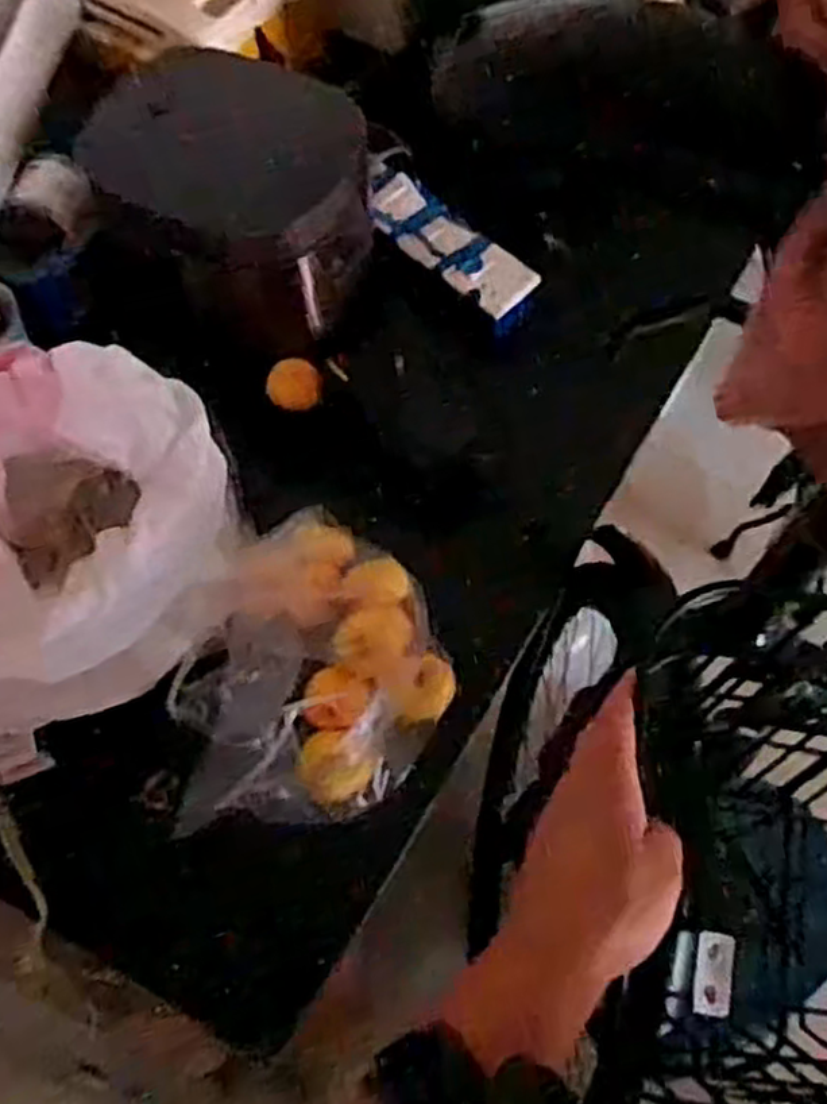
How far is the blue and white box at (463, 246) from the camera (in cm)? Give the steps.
Opposite edges: (369, 169), (527, 308)
Real span ~ 27.0 cm
Span in the image = sqrt((527 - 369)**2 + (308 - 169)**2) = 210 px
Focal length ~ 1000 px
Distance from the camera = focal length * real span / span in the image = 1000 * 27.0 / 210 = 128.6 cm
